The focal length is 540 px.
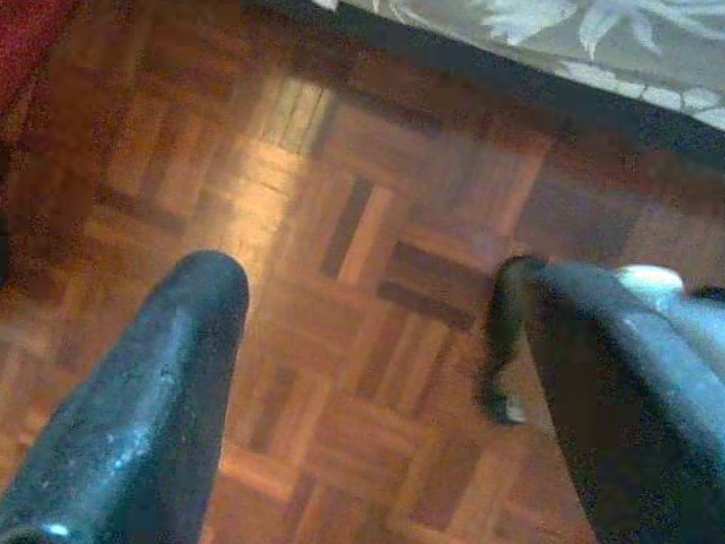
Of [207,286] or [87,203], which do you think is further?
[87,203]

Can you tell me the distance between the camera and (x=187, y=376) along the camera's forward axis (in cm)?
6.5

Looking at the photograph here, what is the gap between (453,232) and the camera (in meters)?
0.645

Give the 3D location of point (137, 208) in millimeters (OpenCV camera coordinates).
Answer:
(-290, -81, 668)

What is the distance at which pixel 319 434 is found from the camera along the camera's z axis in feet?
2.251

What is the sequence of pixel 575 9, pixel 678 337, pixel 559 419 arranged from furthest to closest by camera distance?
1. pixel 575 9
2. pixel 559 419
3. pixel 678 337

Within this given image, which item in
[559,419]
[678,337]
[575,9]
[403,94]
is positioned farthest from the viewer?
[403,94]

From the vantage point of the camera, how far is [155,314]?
0.072 m

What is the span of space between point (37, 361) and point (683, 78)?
80.2 cm

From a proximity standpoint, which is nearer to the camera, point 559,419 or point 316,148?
point 559,419

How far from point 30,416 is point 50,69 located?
1.542ft

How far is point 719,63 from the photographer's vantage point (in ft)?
1.217

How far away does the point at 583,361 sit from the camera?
0.080 m

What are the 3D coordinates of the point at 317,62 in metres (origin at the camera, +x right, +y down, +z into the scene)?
(-0.054, -0.251, 0.625)

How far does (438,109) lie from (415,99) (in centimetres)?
3.1

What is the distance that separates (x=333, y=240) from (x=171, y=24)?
0.333 m

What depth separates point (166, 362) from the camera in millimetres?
63

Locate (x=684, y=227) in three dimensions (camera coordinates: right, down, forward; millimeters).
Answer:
(374, -52, 620)

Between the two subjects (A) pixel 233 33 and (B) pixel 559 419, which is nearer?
(B) pixel 559 419

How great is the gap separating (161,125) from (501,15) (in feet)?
1.453

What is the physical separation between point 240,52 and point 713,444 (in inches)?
26.28

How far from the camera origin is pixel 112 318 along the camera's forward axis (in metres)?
0.690

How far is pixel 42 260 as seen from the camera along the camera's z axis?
0.692m
